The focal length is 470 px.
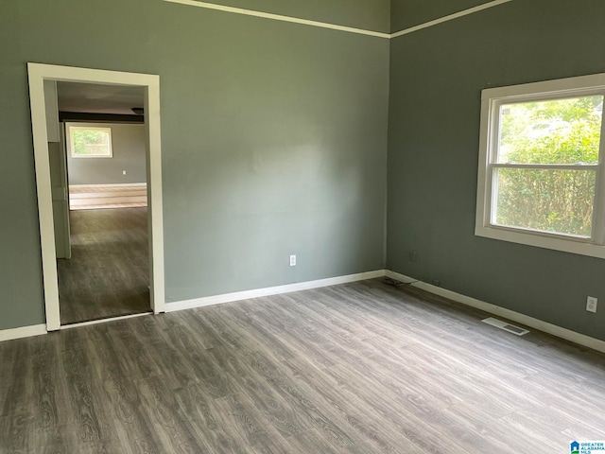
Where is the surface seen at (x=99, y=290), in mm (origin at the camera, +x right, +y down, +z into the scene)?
(-2118, 666, 4871)

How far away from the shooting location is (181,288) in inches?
171

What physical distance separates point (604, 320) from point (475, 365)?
108 centimetres

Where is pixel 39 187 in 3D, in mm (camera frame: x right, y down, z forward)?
(-2035, -303, 3605)

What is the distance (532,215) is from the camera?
3.96m

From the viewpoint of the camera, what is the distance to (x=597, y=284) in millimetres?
3479

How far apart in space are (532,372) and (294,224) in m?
2.56

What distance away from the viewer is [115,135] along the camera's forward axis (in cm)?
1499

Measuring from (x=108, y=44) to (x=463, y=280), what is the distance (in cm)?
380

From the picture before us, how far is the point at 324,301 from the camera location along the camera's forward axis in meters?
4.64

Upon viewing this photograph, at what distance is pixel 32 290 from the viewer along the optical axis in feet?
12.1

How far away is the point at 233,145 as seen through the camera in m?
4.40

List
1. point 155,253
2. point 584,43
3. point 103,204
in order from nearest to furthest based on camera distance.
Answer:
point 584,43 → point 155,253 → point 103,204

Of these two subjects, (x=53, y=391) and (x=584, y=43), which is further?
(x=584, y=43)

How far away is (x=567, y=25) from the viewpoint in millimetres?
3510

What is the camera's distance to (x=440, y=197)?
15.5ft

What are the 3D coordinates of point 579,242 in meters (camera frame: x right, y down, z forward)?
(2.11, 0.12, 3.57)

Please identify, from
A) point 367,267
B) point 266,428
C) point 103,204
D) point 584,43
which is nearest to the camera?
point 266,428

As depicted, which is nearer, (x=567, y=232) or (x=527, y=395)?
(x=527, y=395)

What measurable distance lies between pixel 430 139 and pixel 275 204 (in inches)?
67.7

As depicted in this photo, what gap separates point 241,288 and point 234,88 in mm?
1919

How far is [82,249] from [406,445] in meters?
5.96

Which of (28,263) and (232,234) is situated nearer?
(28,263)
